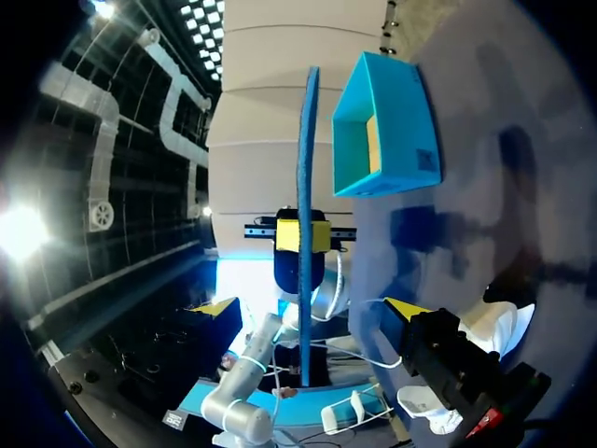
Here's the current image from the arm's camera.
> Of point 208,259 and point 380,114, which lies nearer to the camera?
Point 380,114
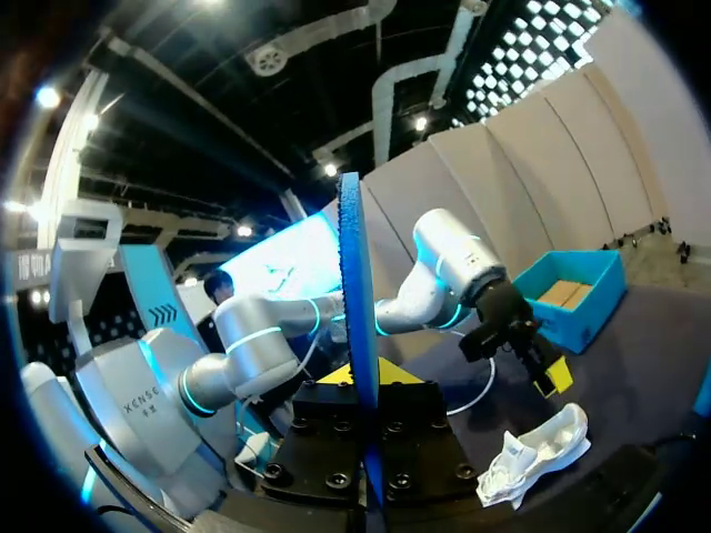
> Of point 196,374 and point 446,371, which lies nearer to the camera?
Point 196,374
